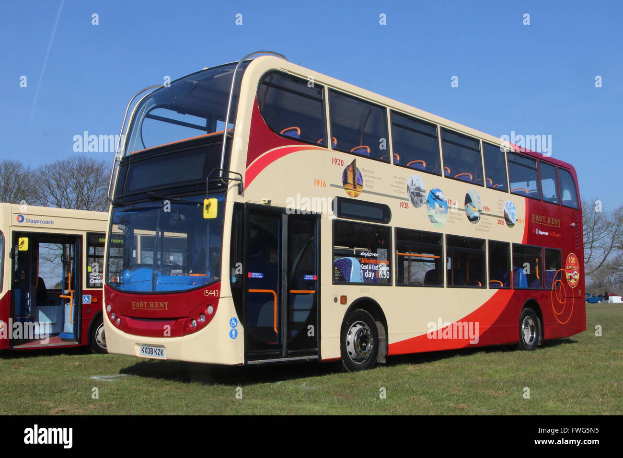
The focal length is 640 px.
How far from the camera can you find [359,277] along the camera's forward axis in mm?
10625

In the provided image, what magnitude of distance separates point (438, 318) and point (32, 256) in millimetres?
8467

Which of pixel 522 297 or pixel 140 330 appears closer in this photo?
pixel 140 330

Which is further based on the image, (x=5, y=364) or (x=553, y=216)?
(x=553, y=216)

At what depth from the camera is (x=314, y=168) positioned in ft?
32.4

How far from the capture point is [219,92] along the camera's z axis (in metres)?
9.33

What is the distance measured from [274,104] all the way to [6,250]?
21.5 feet

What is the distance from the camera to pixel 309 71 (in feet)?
33.3

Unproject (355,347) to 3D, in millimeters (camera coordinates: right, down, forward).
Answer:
(708, 1916, 10391)

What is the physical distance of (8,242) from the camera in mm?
12516

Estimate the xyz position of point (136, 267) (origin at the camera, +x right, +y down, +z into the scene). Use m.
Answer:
(-2.51, 0.56, 9.26)

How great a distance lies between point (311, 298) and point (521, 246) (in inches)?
289

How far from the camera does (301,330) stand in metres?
9.42

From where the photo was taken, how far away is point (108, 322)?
9625 millimetres

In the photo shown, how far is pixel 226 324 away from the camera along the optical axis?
823cm

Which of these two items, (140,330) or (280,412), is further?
(140,330)

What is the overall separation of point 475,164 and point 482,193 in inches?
25.3

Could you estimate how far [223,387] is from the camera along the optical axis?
8.59 meters

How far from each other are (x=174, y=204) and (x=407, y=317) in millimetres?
4908

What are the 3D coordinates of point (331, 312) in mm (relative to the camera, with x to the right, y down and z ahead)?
(307, 1291, 9930)

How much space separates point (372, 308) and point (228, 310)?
3376 millimetres
